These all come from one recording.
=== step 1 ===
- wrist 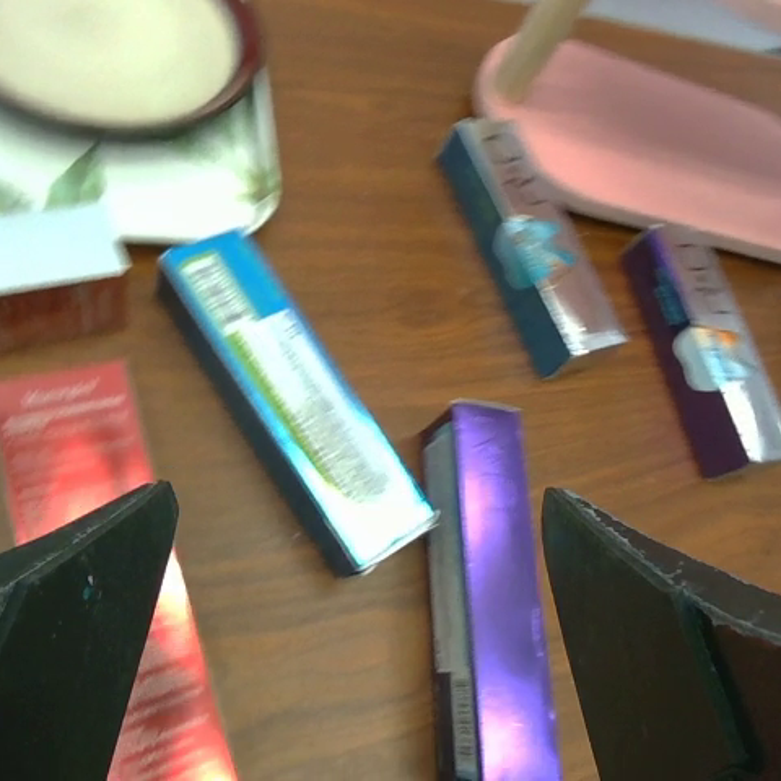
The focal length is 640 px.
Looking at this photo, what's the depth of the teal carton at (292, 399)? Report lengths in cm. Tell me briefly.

It's 31.4 cm away.

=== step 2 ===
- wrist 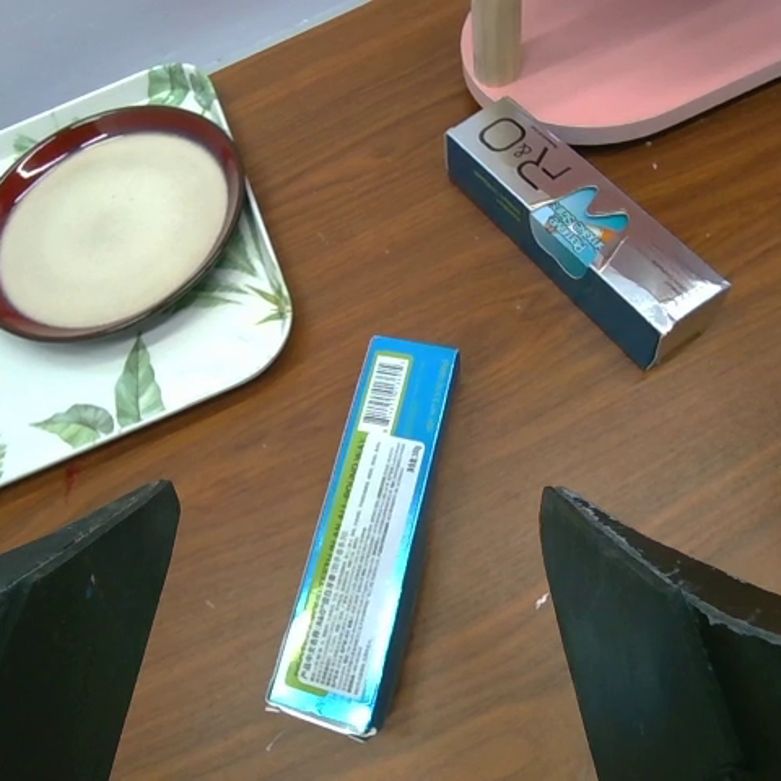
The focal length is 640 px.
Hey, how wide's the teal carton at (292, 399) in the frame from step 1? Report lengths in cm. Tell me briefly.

Roughly 5.9 cm.

